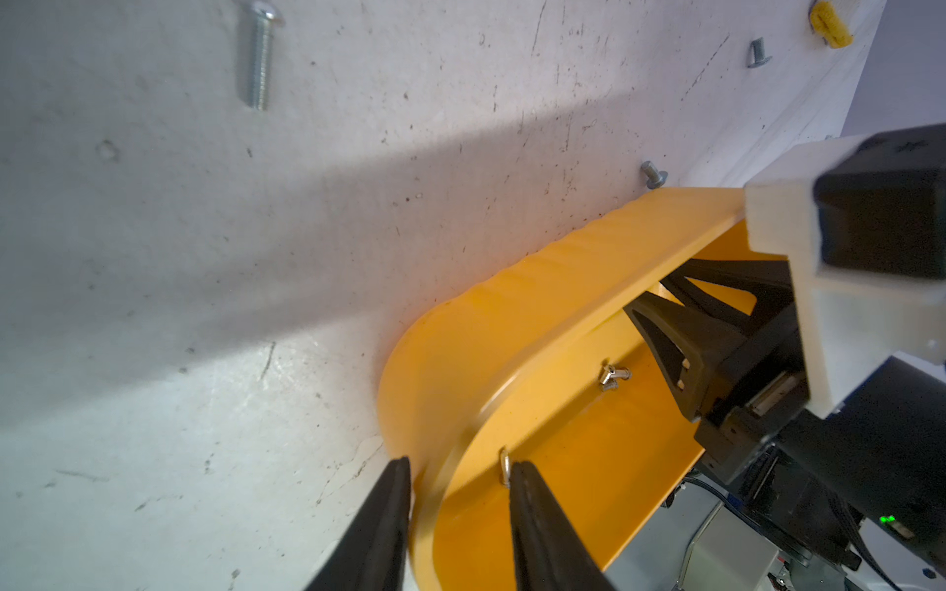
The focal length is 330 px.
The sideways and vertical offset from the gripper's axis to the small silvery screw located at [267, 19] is 0.051 metres left and 0.108 metres up.
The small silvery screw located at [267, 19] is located 0.128 metres from the end effector's fingertips.
